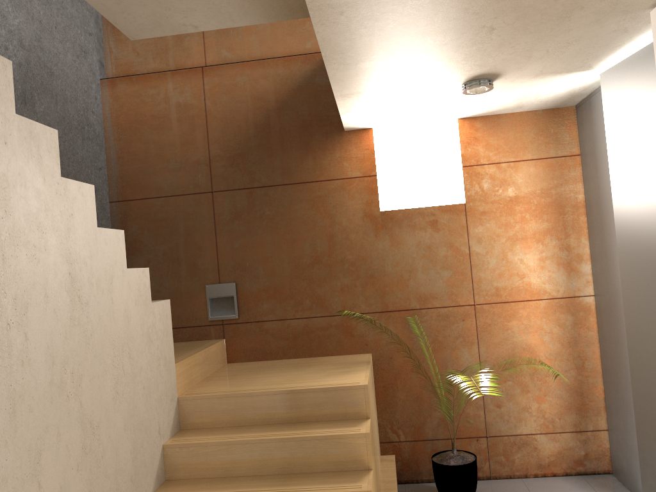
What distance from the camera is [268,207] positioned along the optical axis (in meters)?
4.12

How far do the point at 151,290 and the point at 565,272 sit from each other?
9.71 ft

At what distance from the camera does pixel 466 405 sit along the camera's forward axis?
12.0 ft

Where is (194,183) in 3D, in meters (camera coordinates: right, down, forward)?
(-0.98, -0.46, 4.18)

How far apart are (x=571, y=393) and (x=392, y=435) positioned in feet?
4.15

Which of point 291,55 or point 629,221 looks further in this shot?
point 291,55

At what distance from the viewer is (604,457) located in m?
3.86

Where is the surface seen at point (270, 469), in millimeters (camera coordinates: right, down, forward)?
(-285, 1112, 2822)

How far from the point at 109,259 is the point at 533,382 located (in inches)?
114

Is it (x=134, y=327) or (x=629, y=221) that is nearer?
(x=134, y=327)

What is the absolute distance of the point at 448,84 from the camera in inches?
125

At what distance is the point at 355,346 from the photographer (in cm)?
404

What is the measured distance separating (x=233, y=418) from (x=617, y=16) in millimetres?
2681

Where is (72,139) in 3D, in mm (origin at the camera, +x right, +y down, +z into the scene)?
(-1709, -710, 3804)

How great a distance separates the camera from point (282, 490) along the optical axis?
261 cm

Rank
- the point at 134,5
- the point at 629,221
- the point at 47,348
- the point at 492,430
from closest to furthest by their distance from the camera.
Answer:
the point at 47,348
the point at 134,5
the point at 629,221
the point at 492,430

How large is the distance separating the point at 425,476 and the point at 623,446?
1.30 metres

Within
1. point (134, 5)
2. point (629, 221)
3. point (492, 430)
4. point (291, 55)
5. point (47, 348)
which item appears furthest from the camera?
point (291, 55)

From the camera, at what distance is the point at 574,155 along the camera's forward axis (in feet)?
12.9

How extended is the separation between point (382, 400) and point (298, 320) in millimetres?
816

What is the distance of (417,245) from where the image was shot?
4.01m

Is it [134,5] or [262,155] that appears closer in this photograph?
[134,5]

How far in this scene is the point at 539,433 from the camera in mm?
3906
